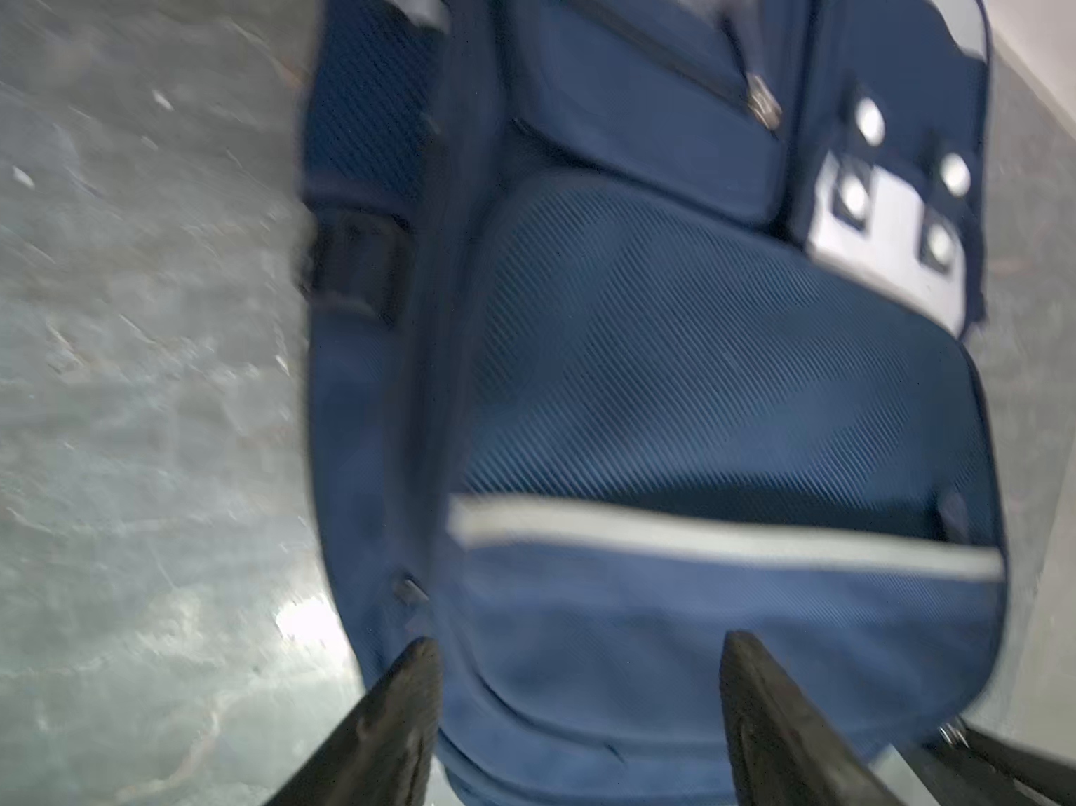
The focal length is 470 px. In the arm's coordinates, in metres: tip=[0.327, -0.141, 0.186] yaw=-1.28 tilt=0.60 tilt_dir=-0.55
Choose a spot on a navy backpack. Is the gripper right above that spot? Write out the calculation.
Navy backpack: pixel (651, 436)
Spot straight below the gripper: (519, 592)
Gap right in the image ≈ 0.043 m
Gap up in the image ≈ 0.038 m
Image right, in the arm's axes = (cos(yaw), sin(yaw)) = (cos(-1.28), sin(-1.28)) = (0.287, -0.958)
Image up, in the arm's axes = (-sin(yaw), cos(yaw)) = (0.958, 0.287)
Move = gap right * image right + gap up * image up = 0.043 * (0.287, -0.958) + 0.038 * (0.958, 0.287) = (0.049, -0.030) m
New position = tip + move = (0.327, -0.141) + (0.049, -0.030) = (0.376, -0.171) m
Distance to move = sqrt(0.049^2 + (-0.030)^2) = 0.057 m
Lined up (within 0.02 m)? 0.057 >= 0.02, so no
